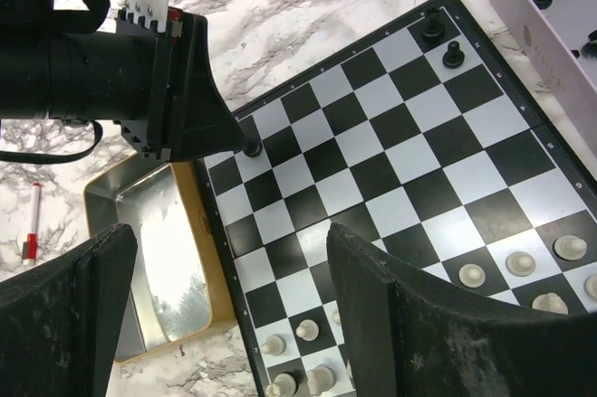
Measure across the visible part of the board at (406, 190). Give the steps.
Physical size ≈ 27.9 cm
Edges: (220, 256), (560, 137)
Apparent size = √((560 − 220)² + (256 − 137)²) = 360 px
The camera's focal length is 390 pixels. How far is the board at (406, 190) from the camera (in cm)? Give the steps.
Distance = focal length × physical size ÷ apparent size = 390 × 27.9 ÷ 360 = 30.2 cm
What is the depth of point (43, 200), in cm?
53.2
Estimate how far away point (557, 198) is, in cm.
26.2
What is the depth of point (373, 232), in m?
0.310
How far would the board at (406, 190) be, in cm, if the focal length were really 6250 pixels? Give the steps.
Distance = focal length × physical size ÷ apparent size = 6250 × 27.9 ÷ 360 = 484.4 cm
